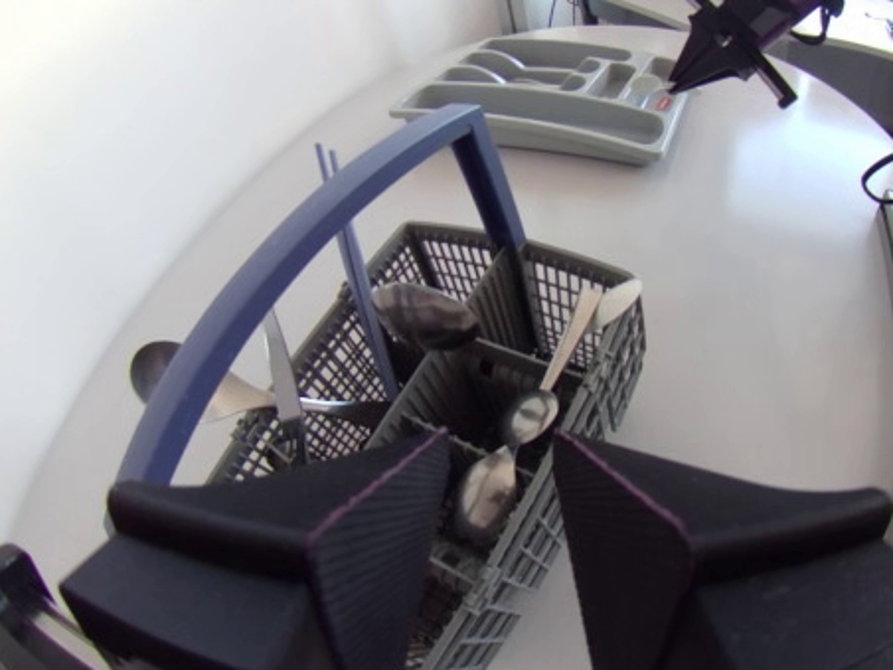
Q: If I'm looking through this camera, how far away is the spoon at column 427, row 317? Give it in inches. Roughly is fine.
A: 7 inches
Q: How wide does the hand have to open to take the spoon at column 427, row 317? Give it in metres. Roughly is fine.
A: 0.02 metres
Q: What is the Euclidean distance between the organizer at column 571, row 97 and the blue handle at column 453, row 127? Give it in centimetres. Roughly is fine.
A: 40 centimetres
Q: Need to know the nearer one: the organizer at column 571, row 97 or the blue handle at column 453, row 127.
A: The blue handle
